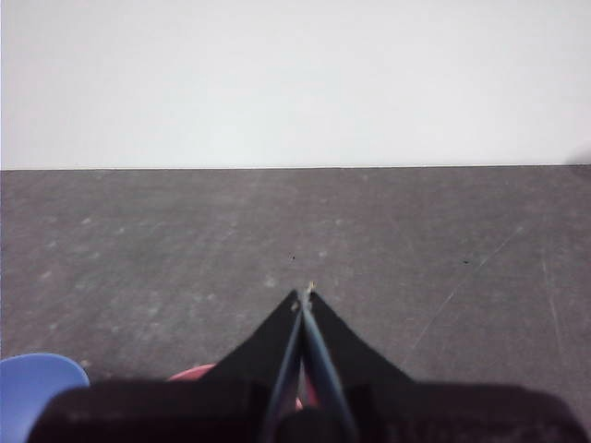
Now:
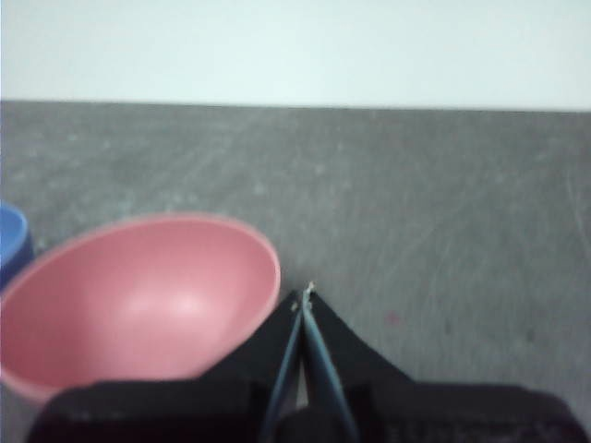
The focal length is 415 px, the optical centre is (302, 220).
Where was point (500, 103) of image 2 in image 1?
[480, 158]
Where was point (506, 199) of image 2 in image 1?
[491, 284]
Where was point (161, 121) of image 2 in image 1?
[166, 194]
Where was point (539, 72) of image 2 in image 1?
[515, 130]
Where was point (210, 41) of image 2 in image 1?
[207, 113]
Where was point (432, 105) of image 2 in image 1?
[418, 161]
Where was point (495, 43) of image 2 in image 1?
[473, 107]
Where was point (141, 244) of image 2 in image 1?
hidden
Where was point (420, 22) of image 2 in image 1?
[403, 91]
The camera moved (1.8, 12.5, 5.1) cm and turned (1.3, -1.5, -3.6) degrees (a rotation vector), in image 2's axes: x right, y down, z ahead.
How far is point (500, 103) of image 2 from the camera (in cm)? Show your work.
In image 1: (480, 158)
Lens distortion: small
Corrected for the turn = (480, 158) rotated by (-1.3, 1.5, 3.6) degrees = (496, 179)
Shift in y = 179 - 103 = 76 px
Pixels from centre = 179 - 220 = -41 px
Depth = (focal length * move down - pixels from centre * move ahead) / shift = (415 * 12.5 - (-41) * 5.1) / 76 = (5187.5 - (-209.1)) / 76 = 5396.6 / 76 = 71.0 cm
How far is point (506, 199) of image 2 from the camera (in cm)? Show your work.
In image 1: (491, 284)
Lens distortion: small
Corrected for the turn = (491, 284) rotated by (-1.3, 1.5, 3.6) degrees = (500, 307)
Shift in y = 307 - 199 = 108 px
Pixels from centre = 307 - 220 = 87 px
Depth = (focal length * move down - pixels from centre * move ahead) / shift = (415 * 12.5 - 87 * 5.1) / 108 = (5187.5 - 443.7) / 108 = 4743.8 / 108 = 43.9 cm
